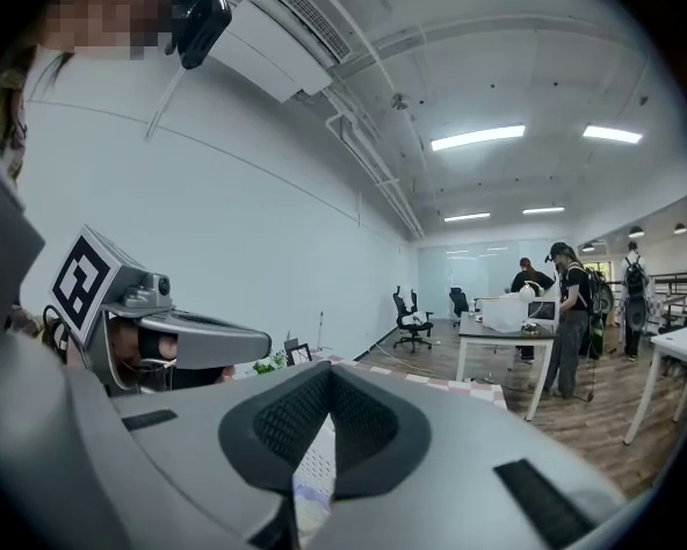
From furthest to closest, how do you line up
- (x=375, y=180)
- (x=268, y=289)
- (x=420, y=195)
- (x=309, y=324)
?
(x=420, y=195) > (x=375, y=180) > (x=309, y=324) > (x=268, y=289)

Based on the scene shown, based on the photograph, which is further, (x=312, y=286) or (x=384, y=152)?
(x=384, y=152)

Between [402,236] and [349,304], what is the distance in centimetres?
307.4

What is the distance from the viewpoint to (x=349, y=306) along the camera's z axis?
2255mm

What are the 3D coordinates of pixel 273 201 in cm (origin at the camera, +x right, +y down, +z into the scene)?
(-57.9, -61.4, 131.1)

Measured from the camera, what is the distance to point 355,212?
8.091 ft

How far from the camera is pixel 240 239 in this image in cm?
109.1

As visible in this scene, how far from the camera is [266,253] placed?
1265mm

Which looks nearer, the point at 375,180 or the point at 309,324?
the point at 309,324

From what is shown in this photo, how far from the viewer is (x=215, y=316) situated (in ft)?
3.076

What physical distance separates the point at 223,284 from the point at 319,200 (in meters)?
1.311

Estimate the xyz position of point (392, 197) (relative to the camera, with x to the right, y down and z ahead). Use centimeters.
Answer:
(86.1, -132.6, 281.3)

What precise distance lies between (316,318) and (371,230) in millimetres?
1856

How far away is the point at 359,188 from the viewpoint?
2594 millimetres

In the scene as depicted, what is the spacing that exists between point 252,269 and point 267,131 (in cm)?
125.0

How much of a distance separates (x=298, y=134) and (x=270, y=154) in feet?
1.803

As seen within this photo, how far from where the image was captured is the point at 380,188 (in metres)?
2.558

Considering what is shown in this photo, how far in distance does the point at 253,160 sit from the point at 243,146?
14.0 centimetres

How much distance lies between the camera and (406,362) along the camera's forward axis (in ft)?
7.592

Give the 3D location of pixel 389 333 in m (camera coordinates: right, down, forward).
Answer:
(0.975, 1.239, 3.548)

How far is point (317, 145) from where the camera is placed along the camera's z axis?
1766 millimetres

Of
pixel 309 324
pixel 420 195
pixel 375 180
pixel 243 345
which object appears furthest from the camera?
pixel 420 195
